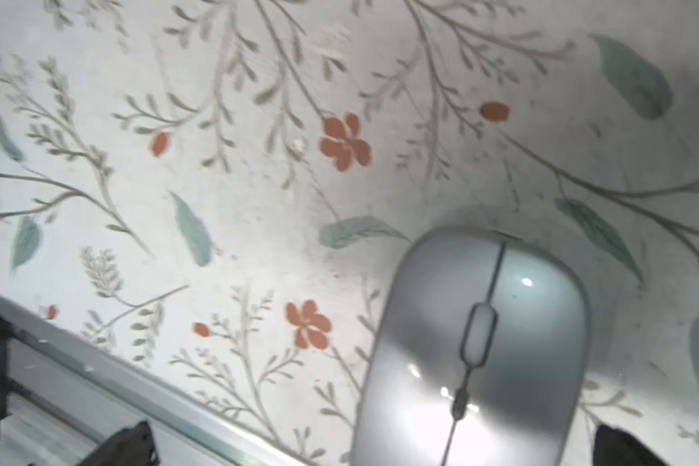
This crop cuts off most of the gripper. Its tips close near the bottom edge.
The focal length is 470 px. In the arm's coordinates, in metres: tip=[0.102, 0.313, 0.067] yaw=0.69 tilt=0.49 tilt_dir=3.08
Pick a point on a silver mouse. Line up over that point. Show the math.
Silver mouse: pixel (476, 370)
Where the gripper would land: (427, 371)
Error right in the image ~ 0.013 m
Error up in the image ~ 0.002 m
Image right, in the arm's axes = (cos(yaw), sin(yaw)) = (cos(0.69), sin(0.69)) = (0.771, 0.637)
Image up, in the arm's axes = (-sin(yaw), cos(yaw)) = (-0.637, 0.771)
Move = error right * image right + error up * image up = 0.013 * (0.771, 0.637) + 0.002 * (-0.637, 0.771) = (0.009, 0.010) m
Goal = tip + move = (0.102, 0.313) + (0.009, 0.010) = (0.111, 0.323) m
Distance to move = sqrt(0.009**2 + 0.010**2) = 0.013 m
Already lined up (within 0.02 m)? 0.013 < 0.02, so yes
